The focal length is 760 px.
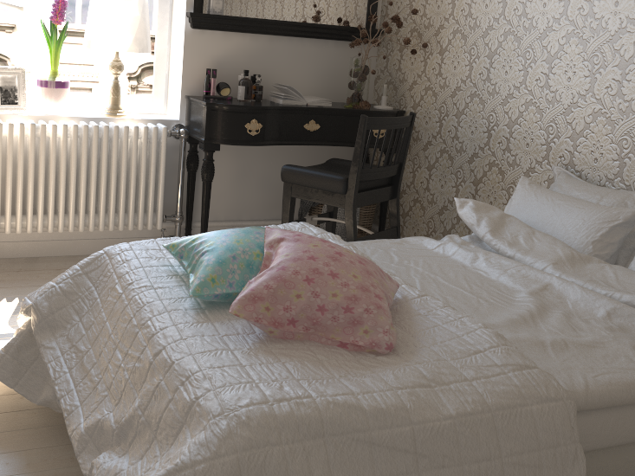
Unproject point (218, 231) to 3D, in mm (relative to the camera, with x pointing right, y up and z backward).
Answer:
(-257, 17, -1991)

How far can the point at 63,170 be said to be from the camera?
3507 millimetres

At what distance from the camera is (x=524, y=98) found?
10.5 feet

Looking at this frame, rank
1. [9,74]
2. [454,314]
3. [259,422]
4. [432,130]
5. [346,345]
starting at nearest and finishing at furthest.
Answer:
[259,422], [346,345], [454,314], [9,74], [432,130]

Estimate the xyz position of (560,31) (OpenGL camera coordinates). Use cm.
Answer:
(96, 82, -300)

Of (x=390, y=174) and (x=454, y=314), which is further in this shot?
(x=390, y=174)

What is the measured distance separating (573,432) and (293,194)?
207 centimetres

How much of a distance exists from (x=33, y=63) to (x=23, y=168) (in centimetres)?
55

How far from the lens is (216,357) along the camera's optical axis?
1.53 metres

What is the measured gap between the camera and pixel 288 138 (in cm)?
373

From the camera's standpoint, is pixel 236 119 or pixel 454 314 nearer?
pixel 454 314

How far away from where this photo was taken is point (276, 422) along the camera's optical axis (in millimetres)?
1332

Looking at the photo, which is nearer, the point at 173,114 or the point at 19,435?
the point at 19,435

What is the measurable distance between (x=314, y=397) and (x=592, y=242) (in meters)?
1.42

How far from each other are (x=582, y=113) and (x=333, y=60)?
1.60m

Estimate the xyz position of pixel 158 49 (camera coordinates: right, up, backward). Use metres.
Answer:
(-0.85, 1.00, -3.94)

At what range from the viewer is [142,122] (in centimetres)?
377

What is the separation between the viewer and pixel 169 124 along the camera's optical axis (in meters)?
3.83

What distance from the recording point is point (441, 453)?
1.41 metres

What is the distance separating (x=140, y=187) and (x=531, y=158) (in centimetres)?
182

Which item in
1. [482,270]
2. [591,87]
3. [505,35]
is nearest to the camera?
[482,270]

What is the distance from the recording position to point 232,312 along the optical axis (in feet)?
5.31

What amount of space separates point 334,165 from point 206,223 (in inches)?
27.1
